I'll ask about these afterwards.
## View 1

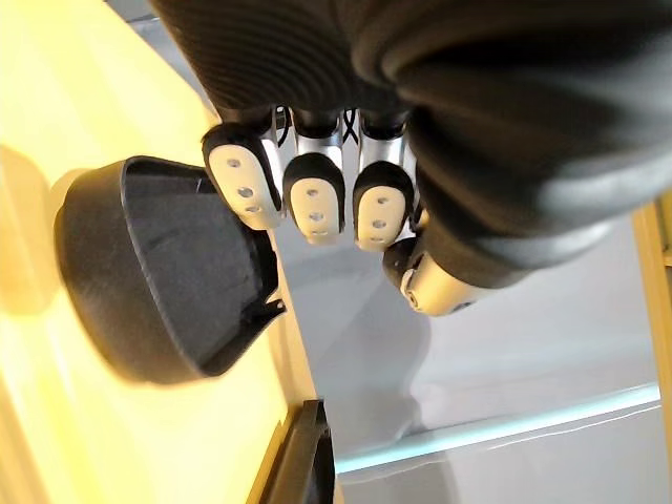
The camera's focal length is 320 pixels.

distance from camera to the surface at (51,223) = 5.6 inches
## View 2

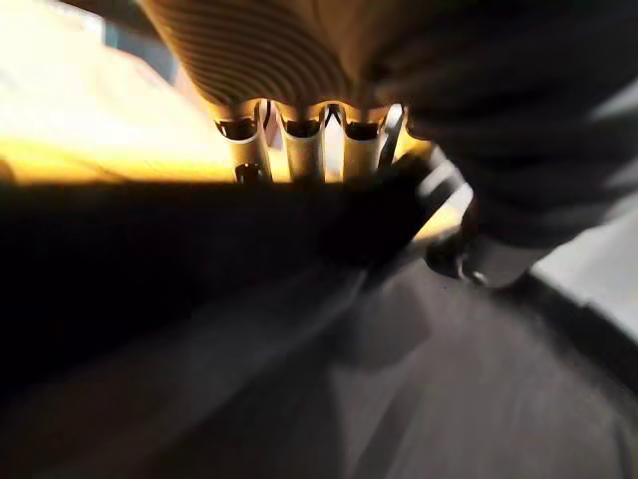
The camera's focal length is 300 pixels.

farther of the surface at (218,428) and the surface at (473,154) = the surface at (218,428)
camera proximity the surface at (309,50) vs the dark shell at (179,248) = the surface at (309,50)
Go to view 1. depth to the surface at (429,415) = 36.1 inches
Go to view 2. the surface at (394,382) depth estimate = 5.5 inches
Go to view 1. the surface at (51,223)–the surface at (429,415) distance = 38.2 inches
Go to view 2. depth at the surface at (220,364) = 4.3 inches
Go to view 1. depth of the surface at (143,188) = 8.2 inches
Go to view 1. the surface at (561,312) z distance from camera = 35.0 inches
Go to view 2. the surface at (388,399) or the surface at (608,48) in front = the surface at (608,48)
